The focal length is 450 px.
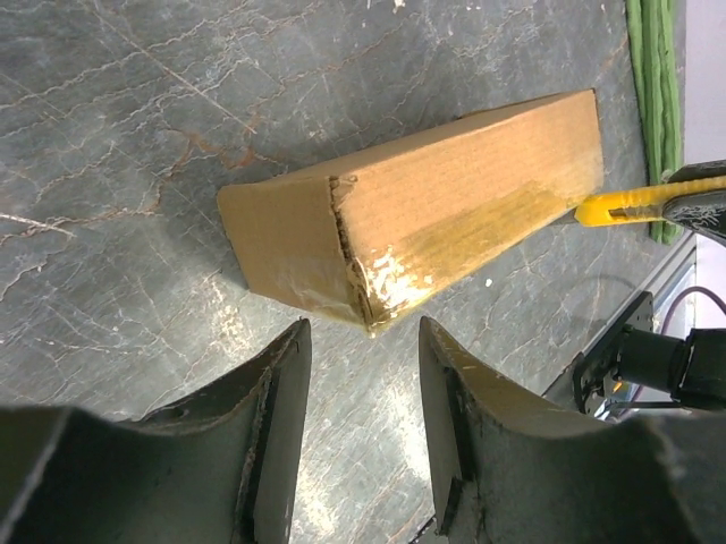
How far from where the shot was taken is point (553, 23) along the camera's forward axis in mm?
359

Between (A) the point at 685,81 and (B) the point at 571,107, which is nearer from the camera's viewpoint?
(B) the point at 571,107

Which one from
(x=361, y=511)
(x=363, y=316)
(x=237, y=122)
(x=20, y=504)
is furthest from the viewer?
(x=361, y=511)

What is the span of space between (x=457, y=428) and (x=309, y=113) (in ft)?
0.609

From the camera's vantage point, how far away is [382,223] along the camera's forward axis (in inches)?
5.74

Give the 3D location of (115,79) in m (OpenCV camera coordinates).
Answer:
(-0.099, -0.075, 0.171)

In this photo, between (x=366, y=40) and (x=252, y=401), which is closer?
(x=252, y=401)

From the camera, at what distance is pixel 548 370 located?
0.435 m

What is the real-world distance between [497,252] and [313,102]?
122mm

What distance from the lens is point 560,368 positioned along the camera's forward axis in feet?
1.481

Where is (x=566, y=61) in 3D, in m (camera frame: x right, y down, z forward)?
(0.169, -0.182, 0.380)

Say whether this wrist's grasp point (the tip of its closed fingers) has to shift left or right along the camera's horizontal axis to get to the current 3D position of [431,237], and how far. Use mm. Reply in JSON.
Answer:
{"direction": "right", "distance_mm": 24}

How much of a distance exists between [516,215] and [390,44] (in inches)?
5.28

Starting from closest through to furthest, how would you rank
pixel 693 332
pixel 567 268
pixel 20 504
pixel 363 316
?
pixel 20 504 < pixel 363 316 < pixel 567 268 < pixel 693 332

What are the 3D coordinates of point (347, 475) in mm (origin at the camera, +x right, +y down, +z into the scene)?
(-14, 128, 280)

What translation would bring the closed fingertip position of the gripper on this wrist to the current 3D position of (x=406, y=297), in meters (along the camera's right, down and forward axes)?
(0.015, -0.011, 0.005)

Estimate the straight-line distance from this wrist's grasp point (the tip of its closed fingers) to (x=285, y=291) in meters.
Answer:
0.050

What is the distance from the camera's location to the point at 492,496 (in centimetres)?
6.5

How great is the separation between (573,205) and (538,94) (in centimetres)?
17.7

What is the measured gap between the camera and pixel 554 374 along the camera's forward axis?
17.46 inches

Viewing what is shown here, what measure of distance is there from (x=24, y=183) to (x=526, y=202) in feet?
0.646

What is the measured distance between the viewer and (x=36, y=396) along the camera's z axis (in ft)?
0.553

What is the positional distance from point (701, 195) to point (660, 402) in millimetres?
439

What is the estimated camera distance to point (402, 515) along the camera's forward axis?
32.0cm

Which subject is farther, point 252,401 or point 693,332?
point 693,332

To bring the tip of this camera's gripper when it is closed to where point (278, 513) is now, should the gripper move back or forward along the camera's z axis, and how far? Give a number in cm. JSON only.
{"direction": "back", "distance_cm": 4.9}

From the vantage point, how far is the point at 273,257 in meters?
0.179
